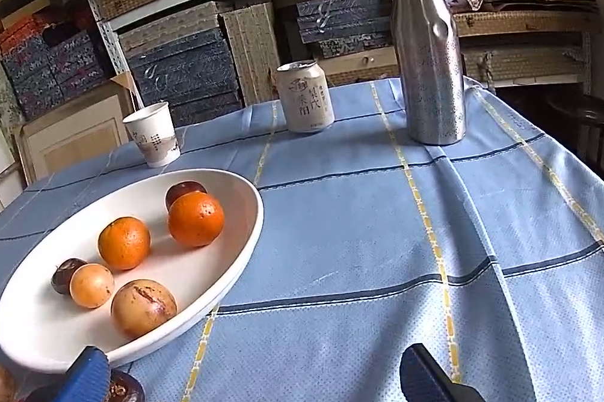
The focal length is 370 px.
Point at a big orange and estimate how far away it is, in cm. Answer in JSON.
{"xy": [195, 219], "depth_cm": 29.3}
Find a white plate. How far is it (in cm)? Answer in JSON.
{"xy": [41, 328], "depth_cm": 27.5}
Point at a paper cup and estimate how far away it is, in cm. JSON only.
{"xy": [148, 127], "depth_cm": 49.2}
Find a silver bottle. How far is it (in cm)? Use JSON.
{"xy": [422, 24], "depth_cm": 29.0}
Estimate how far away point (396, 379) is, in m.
0.17
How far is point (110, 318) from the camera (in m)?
0.27
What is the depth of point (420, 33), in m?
0.30
